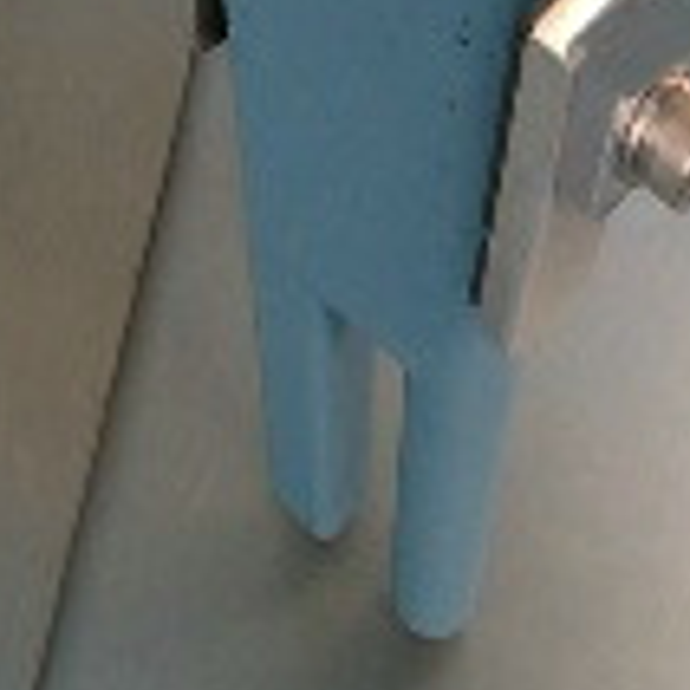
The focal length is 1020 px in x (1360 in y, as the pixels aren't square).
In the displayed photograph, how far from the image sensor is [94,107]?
287 mm

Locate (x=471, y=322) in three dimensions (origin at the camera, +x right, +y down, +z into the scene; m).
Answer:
(0.020, -0.003, 0.162)

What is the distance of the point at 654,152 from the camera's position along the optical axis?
108 mm

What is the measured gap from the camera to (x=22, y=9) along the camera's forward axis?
0.903 feet

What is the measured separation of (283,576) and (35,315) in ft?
0.260

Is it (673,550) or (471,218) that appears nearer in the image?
(471,218)

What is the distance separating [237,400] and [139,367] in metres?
0.029

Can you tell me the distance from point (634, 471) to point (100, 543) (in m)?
0.136

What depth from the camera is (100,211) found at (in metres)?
0.279

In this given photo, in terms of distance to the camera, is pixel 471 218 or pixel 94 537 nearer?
pixel 471 218

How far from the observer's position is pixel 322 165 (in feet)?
0.538

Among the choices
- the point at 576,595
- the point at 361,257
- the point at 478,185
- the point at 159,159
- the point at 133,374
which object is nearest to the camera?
the point at 478,185

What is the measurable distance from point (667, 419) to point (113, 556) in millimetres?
144

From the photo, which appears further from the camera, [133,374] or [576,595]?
[133,374]

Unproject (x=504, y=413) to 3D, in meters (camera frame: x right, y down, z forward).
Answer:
(0.028, 0.009, 0.182)

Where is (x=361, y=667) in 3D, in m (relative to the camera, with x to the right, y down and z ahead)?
(0.004, 0.057, 0.240)

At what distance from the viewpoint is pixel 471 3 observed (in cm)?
12.1

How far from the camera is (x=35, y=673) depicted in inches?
9.14

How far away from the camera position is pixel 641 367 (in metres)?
0.275

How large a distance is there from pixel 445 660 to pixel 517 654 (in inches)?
0.66

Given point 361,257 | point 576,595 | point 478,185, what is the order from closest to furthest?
point 478,185 → point 361,257 → point 576,595

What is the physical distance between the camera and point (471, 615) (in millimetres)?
245
